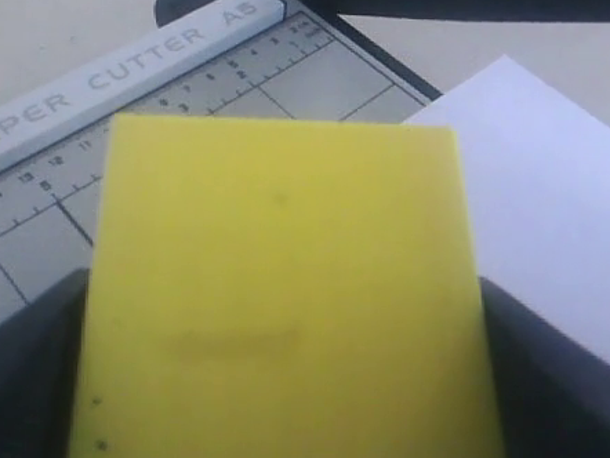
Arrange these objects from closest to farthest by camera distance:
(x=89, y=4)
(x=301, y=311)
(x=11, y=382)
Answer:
(x=11, y=382)
(x=301, y=311)
(x=89, y=4)

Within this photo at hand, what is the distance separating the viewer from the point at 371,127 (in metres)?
0.116

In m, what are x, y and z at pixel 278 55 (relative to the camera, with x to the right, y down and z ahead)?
(-0.010, -0.063, 0.238)

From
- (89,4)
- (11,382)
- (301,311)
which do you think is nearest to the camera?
(11,382)

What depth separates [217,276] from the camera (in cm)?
10.0

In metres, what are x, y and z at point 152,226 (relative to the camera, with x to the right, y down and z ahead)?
(-0.023, 0.000, 0.101)

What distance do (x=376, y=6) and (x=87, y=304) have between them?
6.65 inches

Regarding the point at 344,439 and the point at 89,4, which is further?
the point at 89,4

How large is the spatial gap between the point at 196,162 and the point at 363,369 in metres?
0.041

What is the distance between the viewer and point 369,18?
31.2 cm

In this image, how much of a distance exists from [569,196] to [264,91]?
106mm

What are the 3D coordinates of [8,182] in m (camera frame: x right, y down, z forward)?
(-0.089, -0.014, 0.197)

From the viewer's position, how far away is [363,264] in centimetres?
10.4

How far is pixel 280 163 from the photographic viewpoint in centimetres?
10.9

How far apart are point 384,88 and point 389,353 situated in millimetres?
152

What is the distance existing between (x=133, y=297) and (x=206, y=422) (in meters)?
0.020

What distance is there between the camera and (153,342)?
96 millimetres

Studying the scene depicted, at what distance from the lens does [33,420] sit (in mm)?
82

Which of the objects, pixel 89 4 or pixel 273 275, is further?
pixel 89 4

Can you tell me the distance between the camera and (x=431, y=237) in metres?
0.108

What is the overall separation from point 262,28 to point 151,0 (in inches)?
3.53

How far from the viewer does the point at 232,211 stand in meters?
0.104
